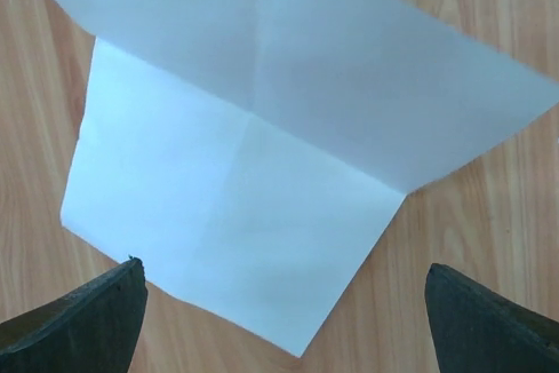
[request] distance from camera to the pale beige creased paper sheet at <254, 152>?
a: 0.23 m
b: 0.46 m
[reply] a
[request] To grab the pale beige creased paper sheet at <254, 152>, do I steer left or right?
a: right
b: left
[reply] b
